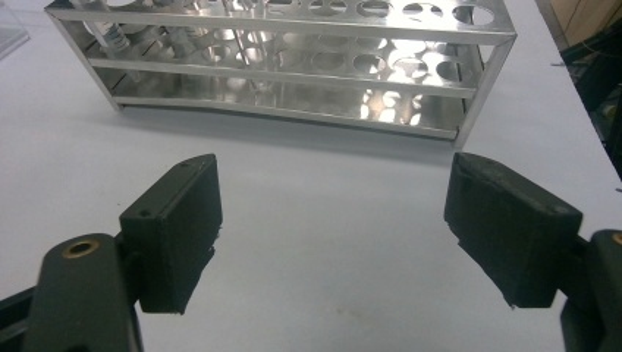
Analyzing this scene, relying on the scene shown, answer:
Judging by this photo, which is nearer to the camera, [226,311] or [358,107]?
[226,311]

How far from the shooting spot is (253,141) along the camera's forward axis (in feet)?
0.68

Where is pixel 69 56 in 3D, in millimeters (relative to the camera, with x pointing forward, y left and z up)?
(281, 214, 106)

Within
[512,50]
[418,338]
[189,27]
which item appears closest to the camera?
[418,338]

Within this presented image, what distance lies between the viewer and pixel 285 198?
18.0 cm

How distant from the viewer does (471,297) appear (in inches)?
5.65

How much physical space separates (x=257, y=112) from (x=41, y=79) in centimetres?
19.8

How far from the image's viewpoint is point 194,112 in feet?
0.75

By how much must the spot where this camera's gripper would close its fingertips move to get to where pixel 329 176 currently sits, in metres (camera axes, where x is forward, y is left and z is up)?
(0.075, -0.002, 0.006)

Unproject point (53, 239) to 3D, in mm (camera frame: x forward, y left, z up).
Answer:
(169, 137, -34)

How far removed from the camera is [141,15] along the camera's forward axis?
6.58 inches

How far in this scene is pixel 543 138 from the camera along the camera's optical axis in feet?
0.66

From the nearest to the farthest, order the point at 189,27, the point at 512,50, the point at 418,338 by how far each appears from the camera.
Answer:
the point at 418,338
the point at 189,27
the point at 512,50

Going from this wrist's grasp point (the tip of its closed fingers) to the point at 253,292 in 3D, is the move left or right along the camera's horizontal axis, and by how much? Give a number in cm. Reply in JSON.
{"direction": "left", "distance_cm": 3.6}

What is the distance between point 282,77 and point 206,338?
5.40 inches

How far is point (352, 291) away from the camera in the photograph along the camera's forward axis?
0.483 ft

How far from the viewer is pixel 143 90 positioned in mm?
221

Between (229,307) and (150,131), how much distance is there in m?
0.14

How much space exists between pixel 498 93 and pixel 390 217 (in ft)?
0.45

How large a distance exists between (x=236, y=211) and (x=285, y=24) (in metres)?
0.10

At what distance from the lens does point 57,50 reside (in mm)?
289

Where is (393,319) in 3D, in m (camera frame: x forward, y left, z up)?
(0.139, -0.036, -0.063)

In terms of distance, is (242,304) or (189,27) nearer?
(242,304)

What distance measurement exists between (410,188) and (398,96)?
0.180ft

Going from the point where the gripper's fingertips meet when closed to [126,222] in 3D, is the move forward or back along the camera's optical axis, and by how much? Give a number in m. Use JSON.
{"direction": "back", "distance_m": 0.047}

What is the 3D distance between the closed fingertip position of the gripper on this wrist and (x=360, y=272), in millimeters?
58
